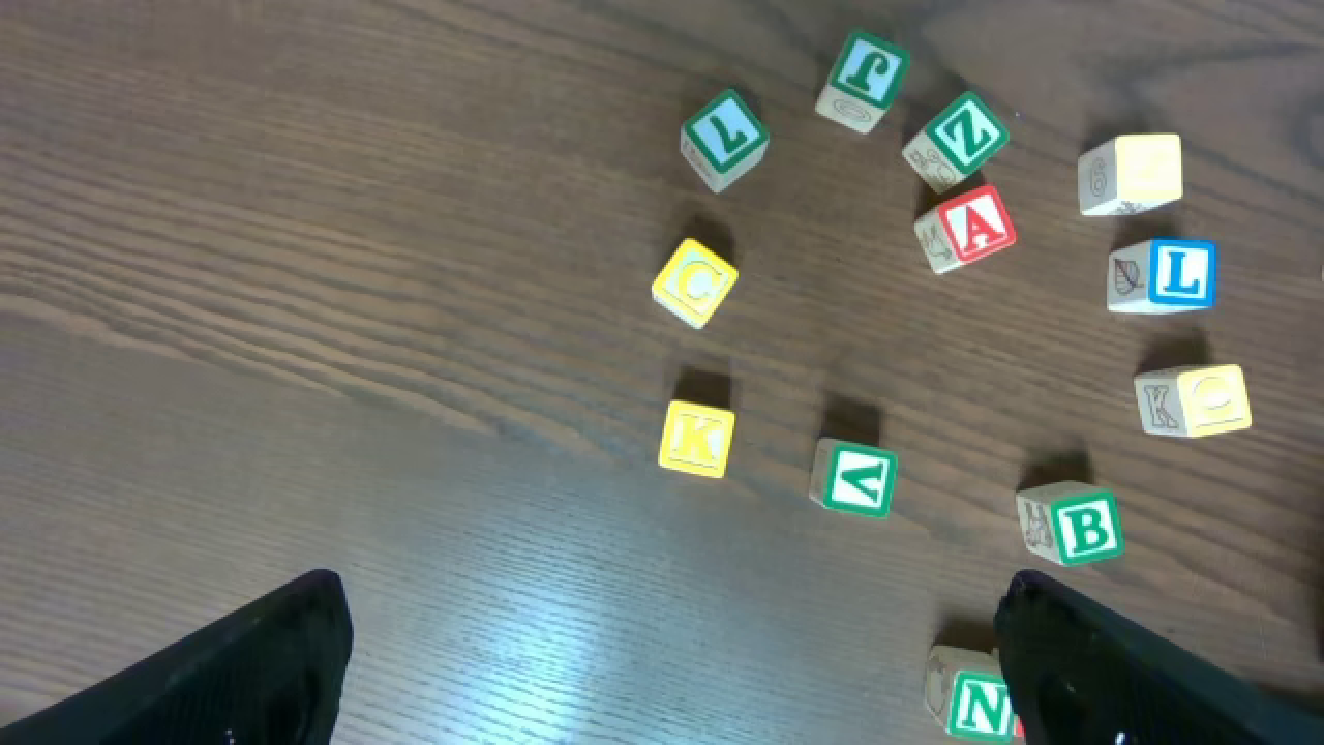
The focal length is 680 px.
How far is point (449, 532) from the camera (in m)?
0.331
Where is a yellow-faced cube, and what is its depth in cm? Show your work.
Location: (696, 280)
Opposite edges: (674, 311), (715, 254)
Span in pixels = √((715 - 674)² + (311 - 254)²) = 70 px
Actual span ≈ 3.2 cm
Distance from the camera = focal length · actual span / span in pixels = 680 · 3.2 / 70 = 31.1 cm
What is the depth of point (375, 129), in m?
0.336
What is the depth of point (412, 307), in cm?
33.4
